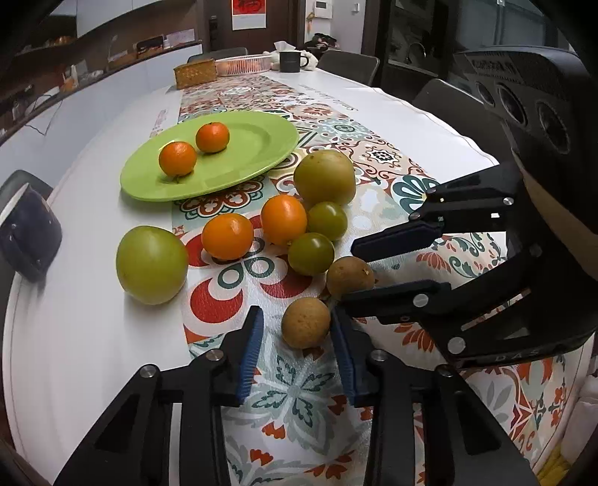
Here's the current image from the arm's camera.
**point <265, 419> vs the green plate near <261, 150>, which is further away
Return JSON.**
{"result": "green plate near <261, 150>"}

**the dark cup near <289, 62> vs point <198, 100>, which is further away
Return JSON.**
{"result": "dark cup near <289, 62>"}

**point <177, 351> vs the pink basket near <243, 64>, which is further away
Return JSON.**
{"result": "pink basket near <243, 64>"}

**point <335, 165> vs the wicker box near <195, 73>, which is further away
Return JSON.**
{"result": "wicker box near <195, 73>"}

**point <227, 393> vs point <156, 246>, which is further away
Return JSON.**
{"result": "point <156, 246>"}

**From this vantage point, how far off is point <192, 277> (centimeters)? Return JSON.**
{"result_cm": 14.5}

